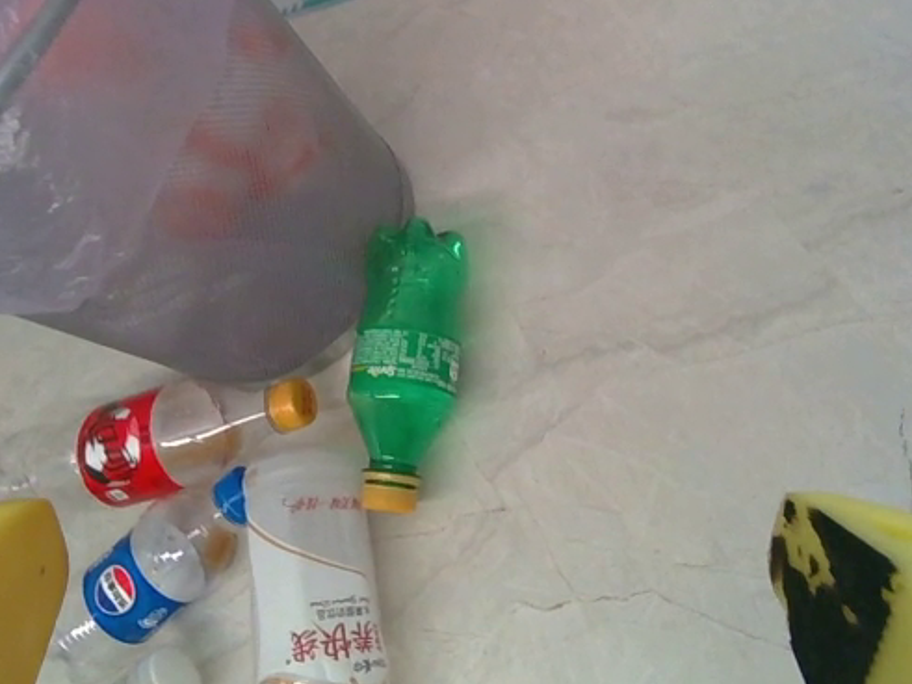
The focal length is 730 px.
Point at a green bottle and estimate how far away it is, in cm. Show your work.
Pixel: (402, 391)
Edges: (386, 509), (425, 222)
Span in the image = sqrt((425 - 386)^2 + (509 - 222)^2) = 290 px
Real span ≈ 16.0 cm
Distance = focal length * real span / span in the image = 730 * 16.0 / 290 = 40.3 cm
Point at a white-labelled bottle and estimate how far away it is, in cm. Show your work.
Pixel: (320, 636)
Edges: (253, 579), (374, 573)
Span in the image = sqrt((374 - 253)^2 + (579 - 573)^2) = 121 px
Real span ≈ 6.0 cm
Distance = focal length * real span / span in the image = 730 * 6.0 / 121 = 36.2 cm
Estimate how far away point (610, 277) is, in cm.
41.2
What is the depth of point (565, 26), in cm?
51.0
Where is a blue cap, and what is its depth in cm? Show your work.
Pixel: (229, 489)
Edges: (230, 471), (230, 521)
Span in the image = 521 - 471 = 50 px
Real span ≈ 2.8 cm
Distance = focal length * real span / span in the image = 730 * 2.8 / 50 = 40.9 cm
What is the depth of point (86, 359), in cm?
60.9
